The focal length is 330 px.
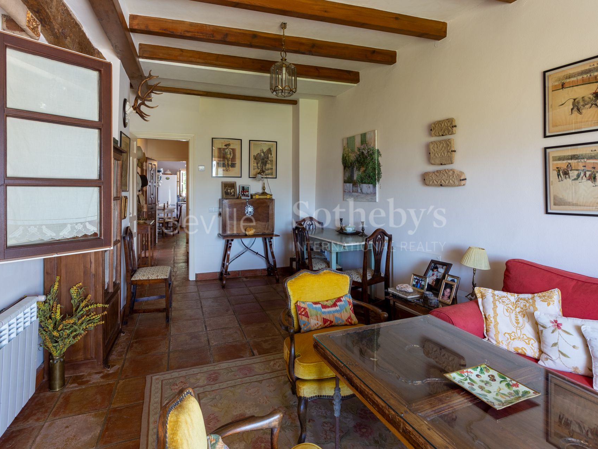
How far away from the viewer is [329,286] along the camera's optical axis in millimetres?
2469

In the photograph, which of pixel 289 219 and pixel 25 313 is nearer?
pixel 25 313

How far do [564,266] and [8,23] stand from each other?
3656 mm

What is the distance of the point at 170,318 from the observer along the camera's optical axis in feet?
12.7

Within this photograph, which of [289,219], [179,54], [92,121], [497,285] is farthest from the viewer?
[289,219]

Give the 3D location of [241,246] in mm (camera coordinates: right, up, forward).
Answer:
(-1009, -384, 5821)

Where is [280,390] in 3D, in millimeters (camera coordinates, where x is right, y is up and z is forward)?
(-137, -1232, 2458)

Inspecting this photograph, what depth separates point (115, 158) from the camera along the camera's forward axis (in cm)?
296

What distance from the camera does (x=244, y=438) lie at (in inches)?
78.6

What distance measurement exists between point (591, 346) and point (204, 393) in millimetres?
2387

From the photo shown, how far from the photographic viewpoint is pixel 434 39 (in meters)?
3.26

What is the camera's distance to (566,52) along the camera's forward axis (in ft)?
7.24

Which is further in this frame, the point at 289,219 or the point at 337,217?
the point at 289,219

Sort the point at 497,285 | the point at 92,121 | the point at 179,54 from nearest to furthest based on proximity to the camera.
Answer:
the point at 92,121
the point at 497,285
the point at 179,54

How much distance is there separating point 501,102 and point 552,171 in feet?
2.34

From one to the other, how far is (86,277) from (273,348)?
1712 millimetres

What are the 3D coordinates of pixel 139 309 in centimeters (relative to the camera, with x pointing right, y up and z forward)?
(-179, -95, 372)

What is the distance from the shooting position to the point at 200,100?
5.40m

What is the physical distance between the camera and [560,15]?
224cm

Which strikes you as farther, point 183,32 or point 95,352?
point 183,32

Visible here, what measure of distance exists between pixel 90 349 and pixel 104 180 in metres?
1.67

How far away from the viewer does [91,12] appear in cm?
255

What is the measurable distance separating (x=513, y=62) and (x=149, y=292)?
16.9 ft
